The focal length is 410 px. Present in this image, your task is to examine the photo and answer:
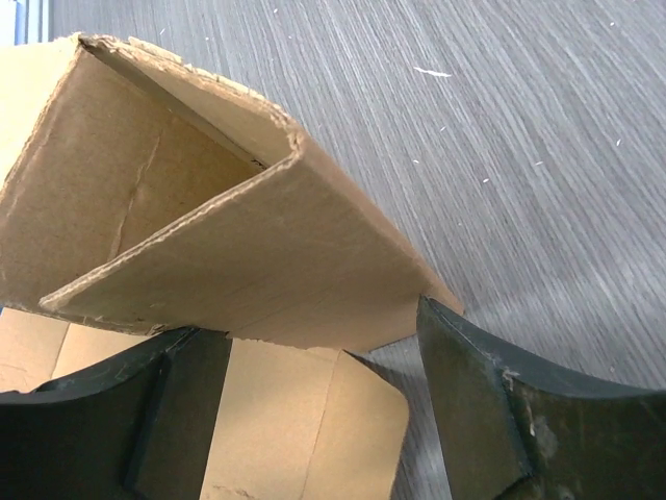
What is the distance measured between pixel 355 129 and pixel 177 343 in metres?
0.207

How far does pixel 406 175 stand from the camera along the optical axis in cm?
24.5

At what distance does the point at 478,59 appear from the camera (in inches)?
9.58

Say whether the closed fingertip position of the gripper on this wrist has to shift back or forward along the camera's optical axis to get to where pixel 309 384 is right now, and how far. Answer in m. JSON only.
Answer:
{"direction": "forward", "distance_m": 0.089}

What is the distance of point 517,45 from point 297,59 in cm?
15.5

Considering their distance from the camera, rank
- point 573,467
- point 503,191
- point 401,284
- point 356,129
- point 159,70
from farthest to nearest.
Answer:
point 356,129 > point 503,191 > point 401,284 > point 159,70 > point 573,467

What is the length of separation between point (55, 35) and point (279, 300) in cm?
57.6

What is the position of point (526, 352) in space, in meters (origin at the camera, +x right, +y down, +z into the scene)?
(0.045, 0.022, 0.092)

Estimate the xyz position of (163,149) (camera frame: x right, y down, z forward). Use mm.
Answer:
(-40, -26, 100)

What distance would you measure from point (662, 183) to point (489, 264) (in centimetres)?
8.4

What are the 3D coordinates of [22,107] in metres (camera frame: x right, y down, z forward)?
(-0.064, -0.031, 0.085)

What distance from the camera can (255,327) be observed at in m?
0.135

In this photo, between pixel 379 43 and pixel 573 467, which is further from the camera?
pixel 379 43

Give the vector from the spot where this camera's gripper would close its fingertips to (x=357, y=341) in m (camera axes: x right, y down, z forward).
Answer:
(0.017, 0.023, 0.047)

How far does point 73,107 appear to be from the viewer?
86 millimetres

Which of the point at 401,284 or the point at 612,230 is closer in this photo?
the point at 401,284

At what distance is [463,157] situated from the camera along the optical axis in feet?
0.763

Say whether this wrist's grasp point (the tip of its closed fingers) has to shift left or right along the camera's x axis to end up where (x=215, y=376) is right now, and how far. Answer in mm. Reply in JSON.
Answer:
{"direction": "left", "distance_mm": 33}

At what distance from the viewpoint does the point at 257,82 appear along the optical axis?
1.056 feet

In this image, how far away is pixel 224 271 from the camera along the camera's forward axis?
9.3 centimetres

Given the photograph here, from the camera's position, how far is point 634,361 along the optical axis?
0.175m

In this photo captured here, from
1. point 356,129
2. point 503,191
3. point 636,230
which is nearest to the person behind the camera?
point 636,230

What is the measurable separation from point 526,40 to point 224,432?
0.974ft

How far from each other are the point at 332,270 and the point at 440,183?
0.482 feet

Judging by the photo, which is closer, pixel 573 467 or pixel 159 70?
pixel 573 467

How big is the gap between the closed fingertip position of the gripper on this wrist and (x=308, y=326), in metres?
0.010

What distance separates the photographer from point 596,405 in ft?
0.161
